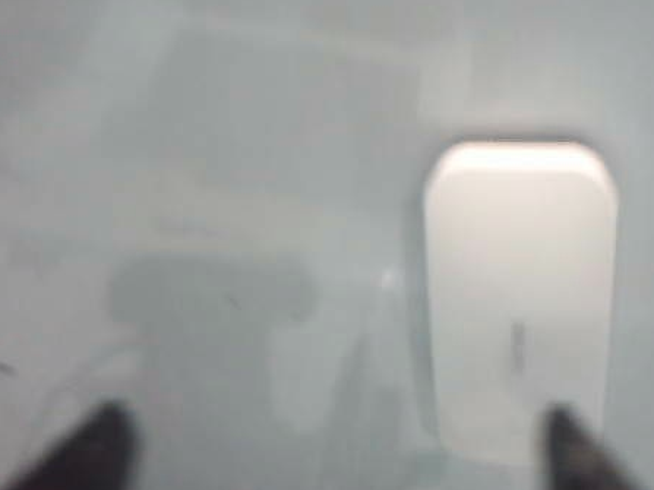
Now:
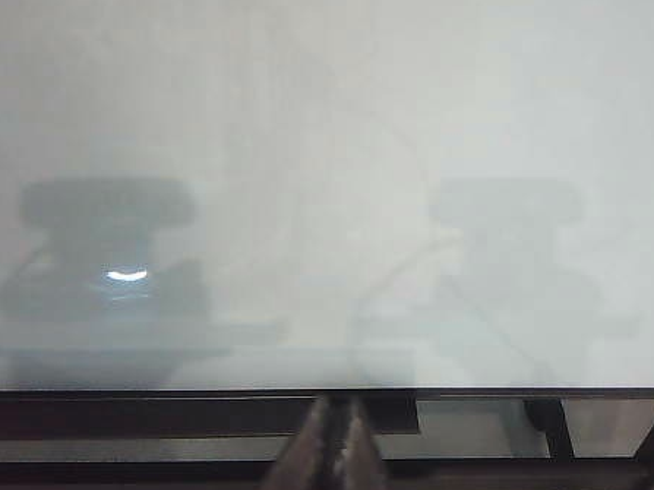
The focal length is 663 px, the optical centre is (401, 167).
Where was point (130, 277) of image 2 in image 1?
out of view
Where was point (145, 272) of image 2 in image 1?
out of view
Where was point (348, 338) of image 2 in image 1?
out of view
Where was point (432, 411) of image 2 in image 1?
out of view
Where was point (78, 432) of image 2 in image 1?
out of view
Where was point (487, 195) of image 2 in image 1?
out of view
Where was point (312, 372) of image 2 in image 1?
out of view
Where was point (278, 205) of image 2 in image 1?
out of view
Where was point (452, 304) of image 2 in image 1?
out of view
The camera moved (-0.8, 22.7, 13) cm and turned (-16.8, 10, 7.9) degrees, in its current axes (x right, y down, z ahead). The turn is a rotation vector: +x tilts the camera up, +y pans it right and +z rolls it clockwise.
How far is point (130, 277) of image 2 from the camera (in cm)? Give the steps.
In image 1: out of view, so can't triangulate
Estimated depth ≈ 42.0 cm
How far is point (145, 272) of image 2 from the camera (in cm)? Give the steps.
In image 1: out of view, so can't triangulate
Estimated depth ≈ 41.9 cm
